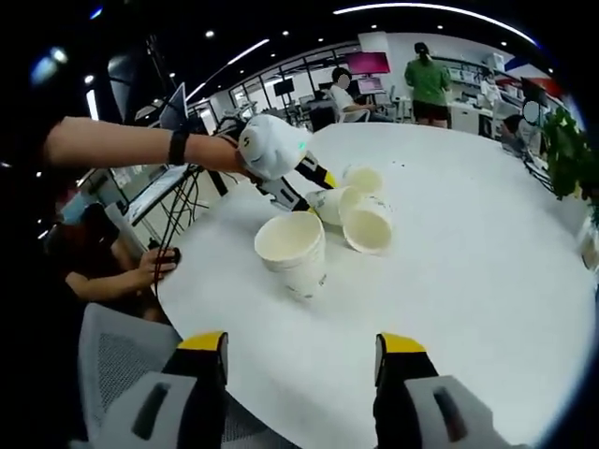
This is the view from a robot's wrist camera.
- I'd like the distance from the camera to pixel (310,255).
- 18.7 centimetres.
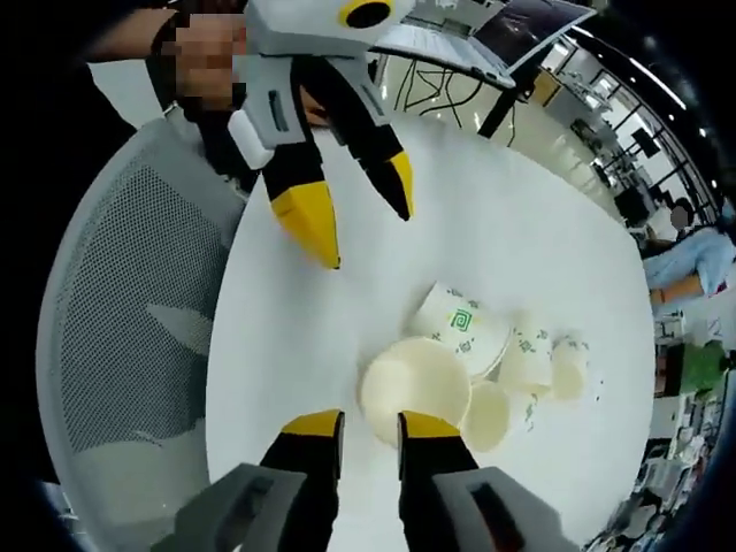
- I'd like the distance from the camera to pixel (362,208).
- 27.8 centimetres.
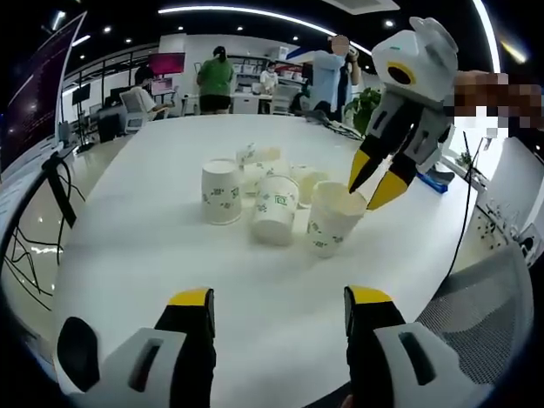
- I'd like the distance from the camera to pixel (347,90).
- 130.9 centimetres.
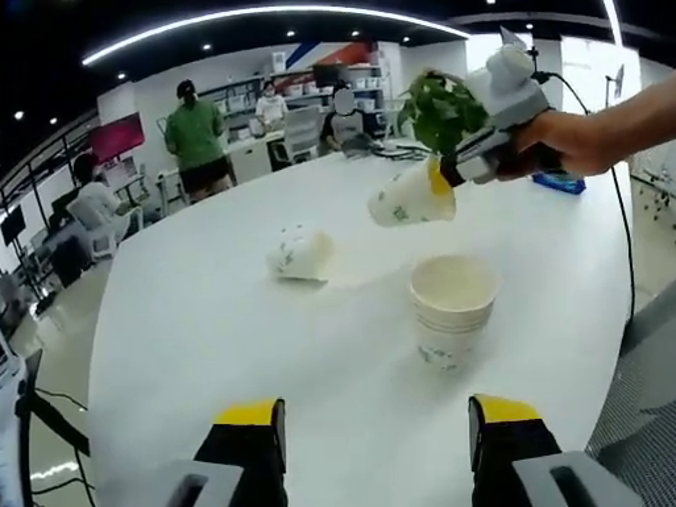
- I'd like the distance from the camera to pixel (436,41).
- 471.2 centimetres.
